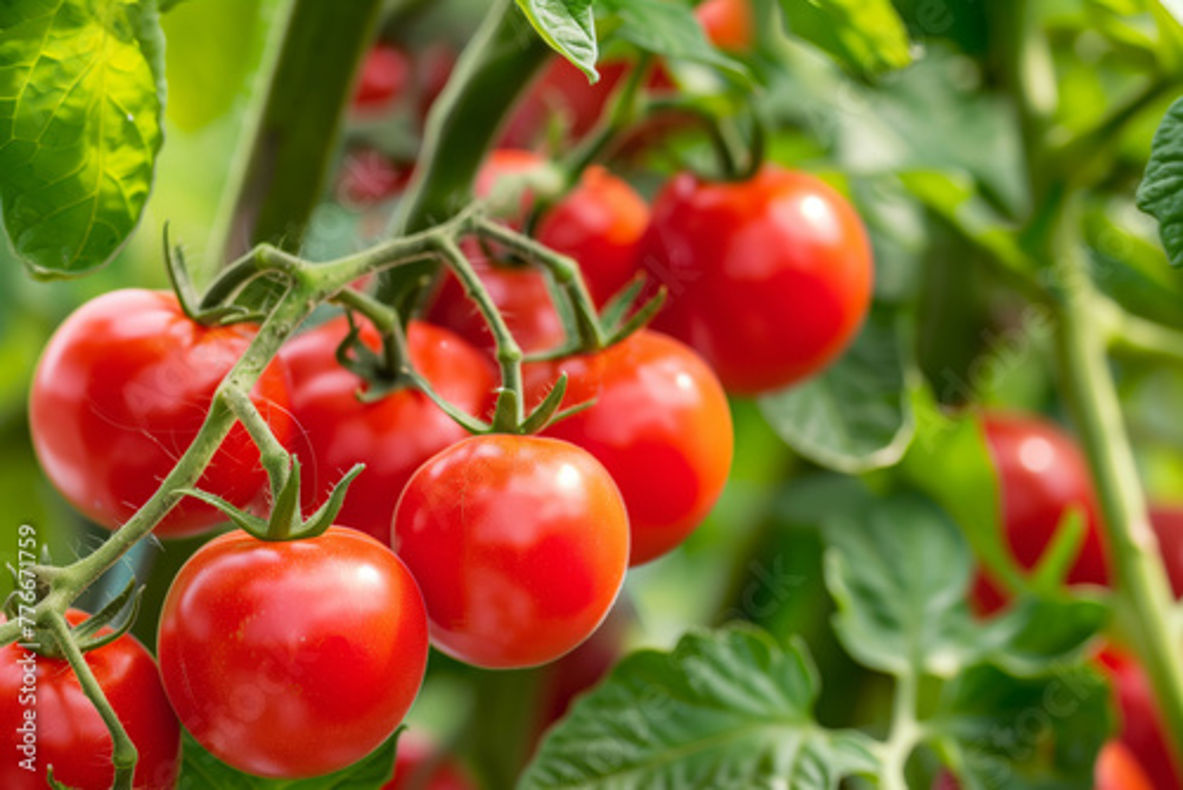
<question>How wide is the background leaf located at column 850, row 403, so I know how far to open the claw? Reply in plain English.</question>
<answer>4.6 cm or so.</answer>
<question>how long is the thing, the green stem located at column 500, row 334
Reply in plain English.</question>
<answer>About 4.3 cm.</answer>
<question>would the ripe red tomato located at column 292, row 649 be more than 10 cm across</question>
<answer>No</answer>
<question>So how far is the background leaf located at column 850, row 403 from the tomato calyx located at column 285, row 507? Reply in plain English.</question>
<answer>approx 28.6 cm</answer>
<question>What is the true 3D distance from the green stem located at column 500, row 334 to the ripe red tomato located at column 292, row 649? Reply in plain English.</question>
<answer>About 8.4 cm apart.</answer>
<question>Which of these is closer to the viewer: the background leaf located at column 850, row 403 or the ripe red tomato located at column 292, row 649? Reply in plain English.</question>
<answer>It's the ripe red tomato.</answer>
